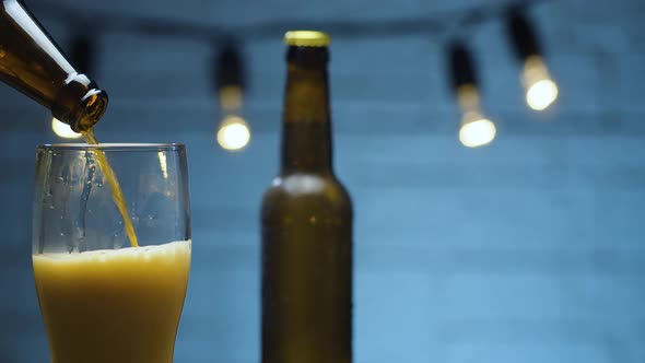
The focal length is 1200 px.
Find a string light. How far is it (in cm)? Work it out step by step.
Position in the image: (231, 98)
Edge pixels: (229, 41), (234, 150)
Size in the image = √((234 − 229)² + (150 − 41)²) = 109 px
Real size ≈ 12.4 cm
Depth = focal length × real size ÷ size in the image = 1200 × 12.4 ÷ 109 = 136.5 cm
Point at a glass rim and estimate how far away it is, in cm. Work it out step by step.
Position in the image: (113, 147)
Edge pixels: (37, 147), (185, 145)
Size in the image = √((185 − 37)² + (147 − 145)²) = 148 px
Real size ≈ 8.1 cm
Depth = focal length × real size ÷ size in the image = 1200 × 8.1 ÷ 148 = 65.7 cm
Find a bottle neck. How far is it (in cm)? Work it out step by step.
Position in the image: (306, 113)
Edge pixels: (306, 171), (307, 47)
Size in the image = √((307 − 306)² + (171 − 47)²) = 124 px
Real size ≈ 8.7 cm
Depth = focal length × real size ÷ size in the image = 1200 × 8.7 ÷ 124 = 84.2 cm
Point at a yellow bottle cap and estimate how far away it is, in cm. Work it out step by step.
Position in the image: (306, 38)
Edge pixels: (284, 37), (330, 39)
Size in the image = √((330 − 284)² + (39 − 37)²) = 46 px
Real size ≈ 3.1 cm
Depth = focal length × real size ÷ size in the image = 1200 × 3.1 ÷ 46 = 80.9 cm
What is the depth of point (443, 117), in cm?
161.6
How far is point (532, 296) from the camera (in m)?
1.638
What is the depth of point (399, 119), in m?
1.607
